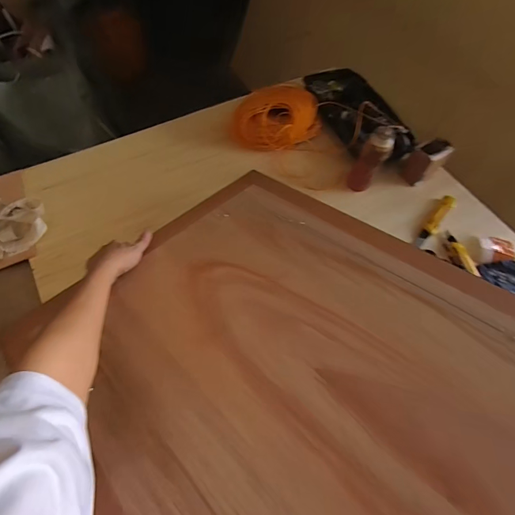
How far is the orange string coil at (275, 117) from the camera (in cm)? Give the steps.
Edge pixels: (231, 124), (320, 125)
Actual size across the line of sight ~ 23.0 cm
Size in the image = sqrt((320 - 231)**2 + (125 - 124)**2) = 89 px
Focal length ~ 340 px
Distance = focal length * actual size / size in the image = 340 * 23.0 / 89 = 87.9 cm
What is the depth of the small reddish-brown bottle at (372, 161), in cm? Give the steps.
Edge pixels: (391, 127), (349, 188)
Actual size across the line of sight ~ 17.1 cm
Size in the image = sqrt((391 - 349)**2 + (188 - 127)**2) = 74 px
Distance = focal length * actual size / size in the image = 340 * 17.1 / 74 = 78.6 cm
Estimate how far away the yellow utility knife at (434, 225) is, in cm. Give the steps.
Edge pixels: (451, 196), (416, 246)
Actual size across the line of sight ~ 14.2 cm
Size in the image = sqrt((451 - 416)**2 + (246 - 196)**2) = 61 px
Distance = focal length * actual size / size in the image = 340 * 14.2 / 61 = 79.1 cm
